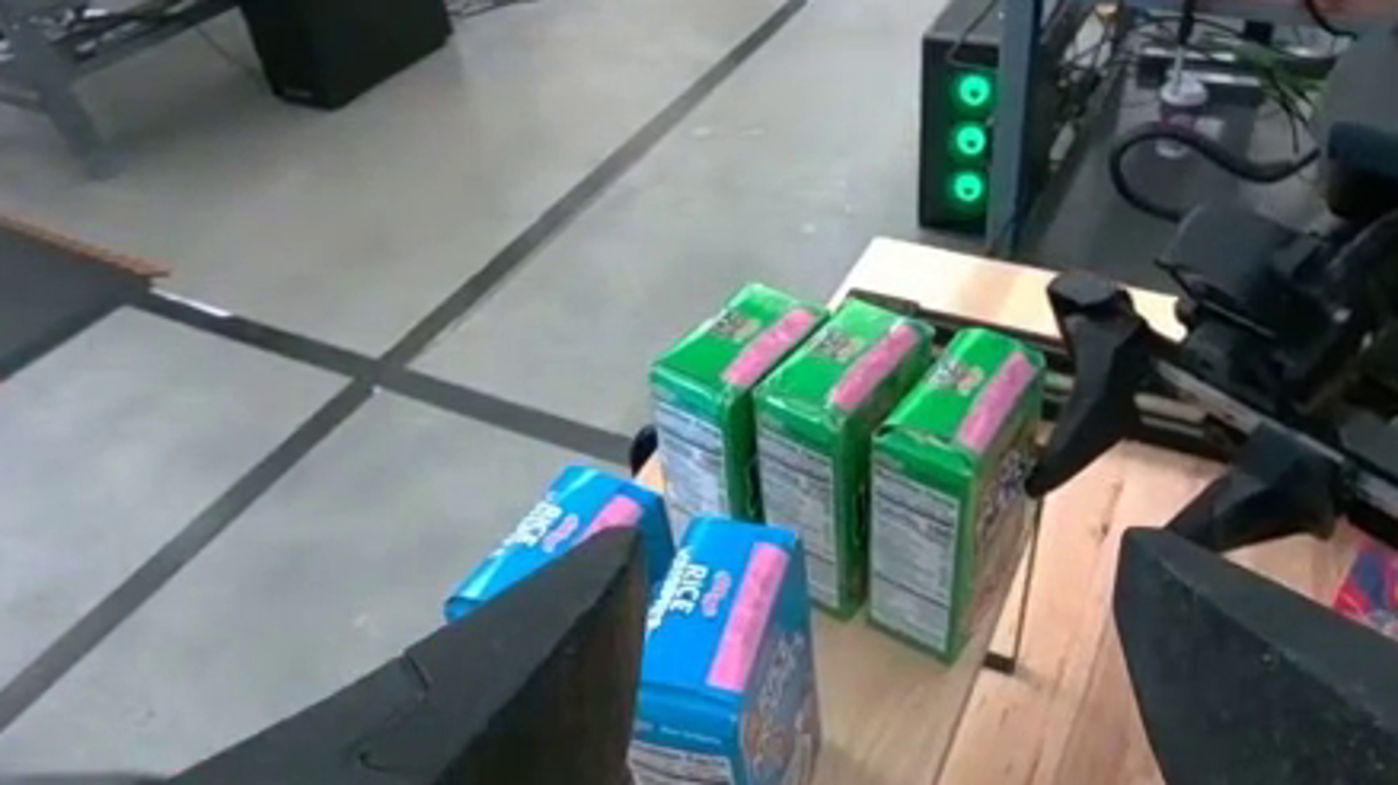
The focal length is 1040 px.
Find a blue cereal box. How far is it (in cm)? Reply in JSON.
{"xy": [726, 735], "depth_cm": 29.8}
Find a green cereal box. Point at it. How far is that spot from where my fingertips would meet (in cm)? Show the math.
Where the fingertips would meet: at (897, 578), depth ≈ 11.0 cm
Green cereal box: at (955, 448), depth ≈ 36.8 cm
Forward = object depth − fingertip depth = 36.8 − 11.0 = 25.8 cm
Right of the fingertips ≈ 4.5 cm
Down from the fingertips ≈ -0.1 cm
Distance = √(forward² + right² + down²) = √(25.8² + 4.5² + (-0.1)²) = 26.2 cm
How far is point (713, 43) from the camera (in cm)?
347.4
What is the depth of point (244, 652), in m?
1.666
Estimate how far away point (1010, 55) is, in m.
1.784
